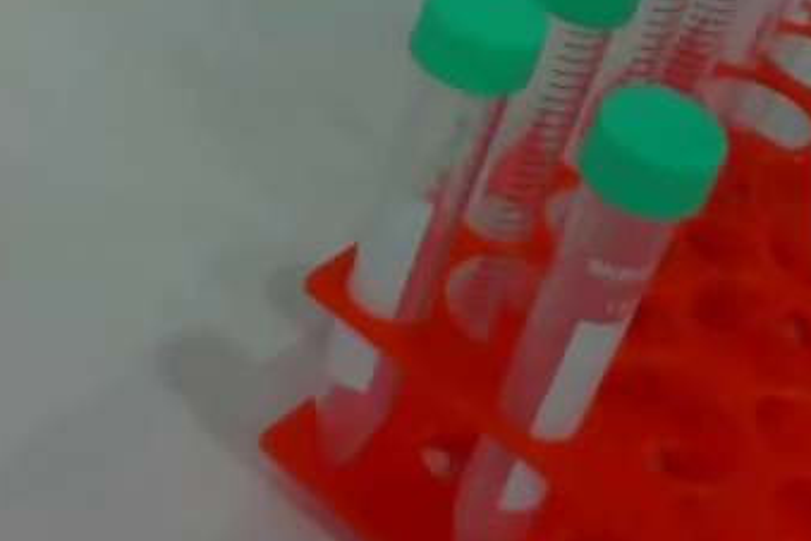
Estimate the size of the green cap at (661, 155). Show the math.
Actual span ~ 2.0 cm
Endpoints: (591, 127), (715, 178)
Apparent span = sqrt((715 - 591)**2 + (178 - 127)**2) = 134 px
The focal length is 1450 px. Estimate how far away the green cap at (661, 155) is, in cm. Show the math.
Distance = focal length * actual span / apparent span = 1450 * 2.0 / 134 = 21.6 cm
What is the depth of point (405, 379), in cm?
28.0
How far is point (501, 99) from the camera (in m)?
0.235
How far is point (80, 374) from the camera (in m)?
0.303
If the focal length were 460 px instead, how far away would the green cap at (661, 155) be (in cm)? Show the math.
Distance = focal length * actual span / apparent span = 460 * 2.0 / 134 = 6.9 cm
